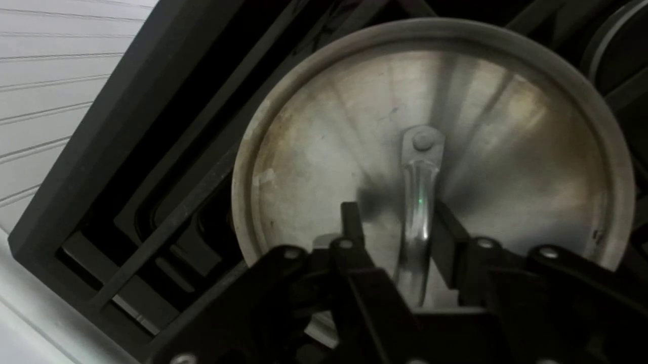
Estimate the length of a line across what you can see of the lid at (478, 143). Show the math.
Physical size ≈ 16.7 cm
Endpoints: (239, 150), (623, 140)
Size in the image = √((623 - 239)² + (150 - 140)²) = 384 px
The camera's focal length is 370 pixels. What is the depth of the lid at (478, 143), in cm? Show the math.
Distance from the camera = focal length · physical size / size in the image = 370 · 16.7 / 384 = 16.1 cm
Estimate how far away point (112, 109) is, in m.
0.209
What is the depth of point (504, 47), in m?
0.151
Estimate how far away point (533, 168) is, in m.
0.167
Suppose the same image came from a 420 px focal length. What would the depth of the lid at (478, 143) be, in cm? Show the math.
Distance from the camera = focal length · physical size / size in the image = 420 · 16.7 / 384 = 18.3 cm
